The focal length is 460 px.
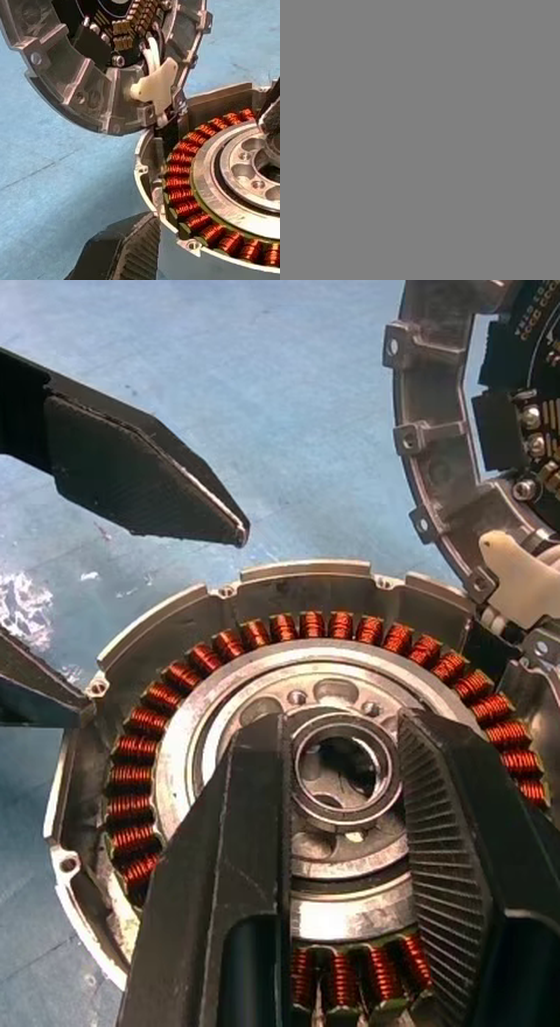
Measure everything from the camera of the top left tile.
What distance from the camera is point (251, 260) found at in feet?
0.367

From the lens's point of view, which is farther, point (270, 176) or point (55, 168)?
point (55, 168)

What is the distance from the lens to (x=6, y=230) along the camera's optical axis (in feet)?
0.553

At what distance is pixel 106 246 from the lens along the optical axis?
0.280 feet

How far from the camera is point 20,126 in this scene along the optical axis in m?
0.225

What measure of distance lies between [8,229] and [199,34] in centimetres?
9.6

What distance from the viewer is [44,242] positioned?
0.163 metres

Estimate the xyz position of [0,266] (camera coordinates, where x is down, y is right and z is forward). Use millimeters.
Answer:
(41, -44, 155)

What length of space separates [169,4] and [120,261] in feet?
0.334

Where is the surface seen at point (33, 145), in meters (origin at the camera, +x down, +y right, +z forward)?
(0.003, -0.045, 0.211)

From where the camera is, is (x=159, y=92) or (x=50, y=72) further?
(x=159, y=92)

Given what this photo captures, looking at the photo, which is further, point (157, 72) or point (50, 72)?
point (157, 72)

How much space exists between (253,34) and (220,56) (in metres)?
0.043

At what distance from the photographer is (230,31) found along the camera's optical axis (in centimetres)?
31.1

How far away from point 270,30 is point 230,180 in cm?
20.4

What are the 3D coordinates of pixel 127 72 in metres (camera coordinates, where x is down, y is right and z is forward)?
(-0.020, -0.003, 0.144)

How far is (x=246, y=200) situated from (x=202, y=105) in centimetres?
4.9

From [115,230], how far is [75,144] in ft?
0.387

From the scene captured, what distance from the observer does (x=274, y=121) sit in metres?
0.140

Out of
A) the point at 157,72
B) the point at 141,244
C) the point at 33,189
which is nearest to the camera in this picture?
the point at 141,244

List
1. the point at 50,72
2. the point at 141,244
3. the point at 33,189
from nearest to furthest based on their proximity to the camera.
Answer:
the point at 141,244 < the point at 50,72 < the point at 33,189

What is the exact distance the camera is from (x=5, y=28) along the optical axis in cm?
10.8

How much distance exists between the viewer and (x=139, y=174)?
139 mm
